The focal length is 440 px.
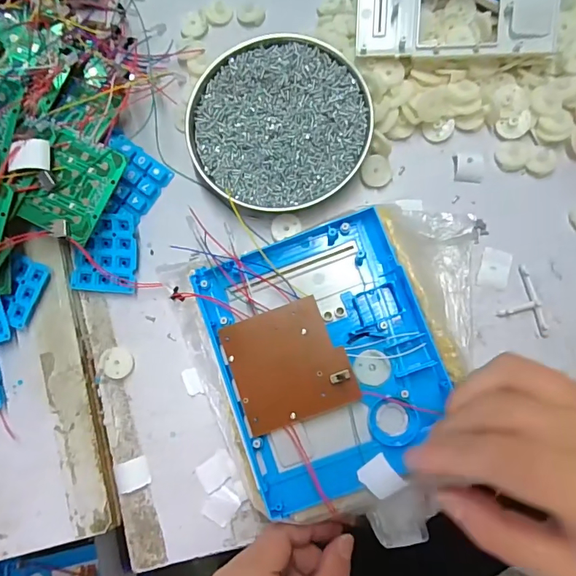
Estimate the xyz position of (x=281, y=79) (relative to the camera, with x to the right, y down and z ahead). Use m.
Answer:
(-0.005, -0.160, 0.335)

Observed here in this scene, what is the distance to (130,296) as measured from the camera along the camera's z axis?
0.340 metres

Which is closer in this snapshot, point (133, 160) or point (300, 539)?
point (300, 539)

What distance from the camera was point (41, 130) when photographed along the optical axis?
0.309 meters

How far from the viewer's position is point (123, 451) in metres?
0.322

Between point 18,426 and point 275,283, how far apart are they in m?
0.216

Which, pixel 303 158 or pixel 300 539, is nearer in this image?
pixel 300 539

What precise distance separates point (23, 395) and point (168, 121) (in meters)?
0.242

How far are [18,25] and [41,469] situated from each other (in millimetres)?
326

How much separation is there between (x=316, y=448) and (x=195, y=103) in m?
0.269

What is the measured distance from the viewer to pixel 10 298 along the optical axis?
1.074 feet

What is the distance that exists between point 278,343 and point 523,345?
17.6 centimetres

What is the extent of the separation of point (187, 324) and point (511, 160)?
267 millimetres

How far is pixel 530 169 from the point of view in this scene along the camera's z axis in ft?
1.073

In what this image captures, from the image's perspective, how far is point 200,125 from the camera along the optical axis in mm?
338

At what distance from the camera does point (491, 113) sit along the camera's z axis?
325 mm

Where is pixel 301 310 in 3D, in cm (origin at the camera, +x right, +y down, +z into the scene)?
(0.9, 1.5, 28.8)

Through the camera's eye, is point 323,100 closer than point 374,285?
No

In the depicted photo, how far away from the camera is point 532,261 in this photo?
318 millimetres

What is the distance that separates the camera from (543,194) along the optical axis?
325 millimetres

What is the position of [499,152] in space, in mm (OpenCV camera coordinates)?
(160, -103, 330)
